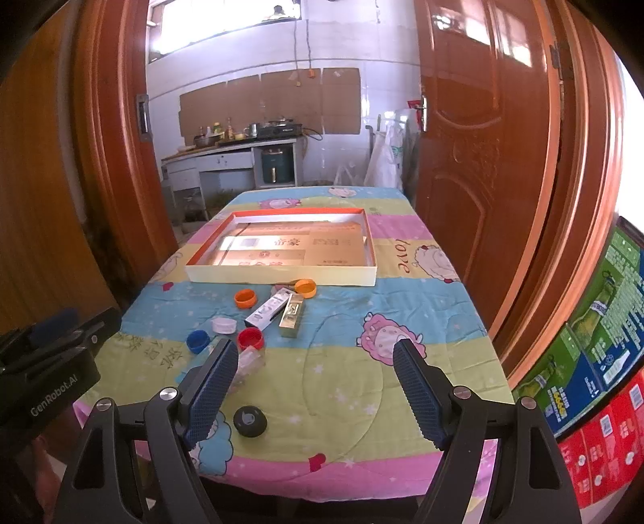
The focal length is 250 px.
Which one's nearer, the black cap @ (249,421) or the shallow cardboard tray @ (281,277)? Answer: black cap
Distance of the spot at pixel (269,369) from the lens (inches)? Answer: 9.7
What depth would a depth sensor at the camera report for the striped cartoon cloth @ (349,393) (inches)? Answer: 8.6
